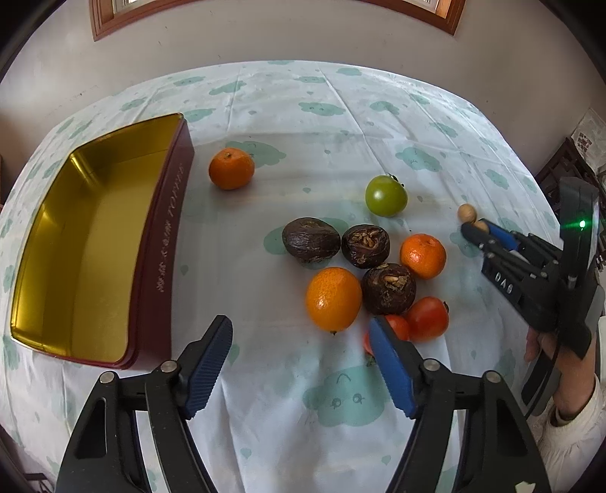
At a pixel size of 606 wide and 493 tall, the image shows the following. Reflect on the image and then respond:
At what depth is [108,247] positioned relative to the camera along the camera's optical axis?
16.4 cm

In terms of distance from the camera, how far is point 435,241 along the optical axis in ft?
0.533

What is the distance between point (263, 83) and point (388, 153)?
0.257 m

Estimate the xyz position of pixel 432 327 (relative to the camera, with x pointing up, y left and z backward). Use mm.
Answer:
(-47, -89, -136)

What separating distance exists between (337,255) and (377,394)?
0.108 meters

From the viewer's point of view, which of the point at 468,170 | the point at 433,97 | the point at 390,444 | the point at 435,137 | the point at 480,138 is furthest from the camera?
the point at 433,97

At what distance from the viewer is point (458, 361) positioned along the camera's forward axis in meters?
0.147

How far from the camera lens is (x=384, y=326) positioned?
0.328 feet

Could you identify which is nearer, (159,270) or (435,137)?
(159,270)

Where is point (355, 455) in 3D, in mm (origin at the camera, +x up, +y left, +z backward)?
(-134, -37, -114)

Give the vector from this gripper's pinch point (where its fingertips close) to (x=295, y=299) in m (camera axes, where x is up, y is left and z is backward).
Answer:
(0.006, 0.004, -0.032)

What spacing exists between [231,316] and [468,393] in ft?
0.472

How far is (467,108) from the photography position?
0.430m

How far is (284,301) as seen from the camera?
0.527 ft

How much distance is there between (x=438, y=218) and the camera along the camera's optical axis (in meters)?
0.212

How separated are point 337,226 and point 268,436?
16.7 cm

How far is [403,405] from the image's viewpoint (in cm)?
6.6

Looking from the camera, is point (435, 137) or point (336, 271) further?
point (435, 137)

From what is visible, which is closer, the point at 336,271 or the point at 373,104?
the point at 336,271

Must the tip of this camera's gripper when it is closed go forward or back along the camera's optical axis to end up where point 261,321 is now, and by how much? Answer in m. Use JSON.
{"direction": "forward", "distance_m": 0.022}

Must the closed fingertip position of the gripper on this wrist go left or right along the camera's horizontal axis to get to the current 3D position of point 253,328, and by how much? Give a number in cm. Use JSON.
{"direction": "left", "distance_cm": 3.2}

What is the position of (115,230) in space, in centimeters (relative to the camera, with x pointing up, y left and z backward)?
(2.7, 18.0, -17.2)

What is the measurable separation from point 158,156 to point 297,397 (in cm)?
27.9

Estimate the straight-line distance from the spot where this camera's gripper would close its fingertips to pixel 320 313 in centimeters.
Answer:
1.2

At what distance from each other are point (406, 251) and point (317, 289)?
7.9cm

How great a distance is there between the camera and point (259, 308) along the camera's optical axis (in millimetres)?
156

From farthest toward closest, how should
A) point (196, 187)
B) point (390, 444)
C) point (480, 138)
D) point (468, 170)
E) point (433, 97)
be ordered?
1. point (433, 97)
2. point (480, 138)
3. point (468, 170)
4. point (196, 187)
5. point (390, 444)
